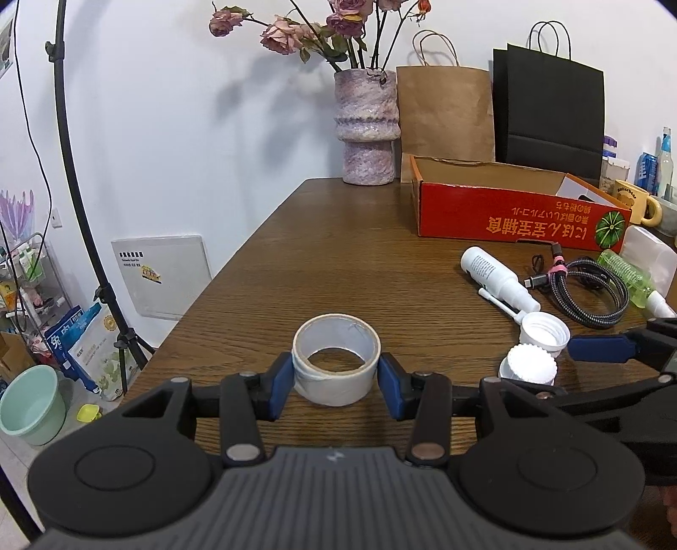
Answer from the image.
> What's the camera's distance to the wooden table at (338, 253)? Round it. Answer in a sentence.
From where the picture was taken, the wooden table at (338, 253) is about 0.35 meters away.
> Depth estimate for the tape roll at (336, 363), please. Round it. Answer in a sentence.
The camera depth at the tape roll at (336, 363) is 0.21 meters.
> Range to pixel (448, 189)? Round it. Answer in a sentence.
The image puts pixel (448, 189) at a depth of 0.34 meters.
> Find the depth of the red box at (507, 215). Round it. Answer in a sentence.
In camera coordinates, the red box at (507, 215) has a depth of 0.34 meters.
> What's nearer the camera in this picture, pixel (433, 173) or pixel (477, 299)? Answer in a sentence.
Between pixel (433, 173) and pixel (477, 299), the lens is nearest to pixel (477, 299).
> Tell me: pixel (106, 472) or pixel (597, 328), which is nearer the camera? Answer in a sentence.
Between pixel (106, 472) and pixel (597, 328), the lens is nearest to pixel (106, 472).
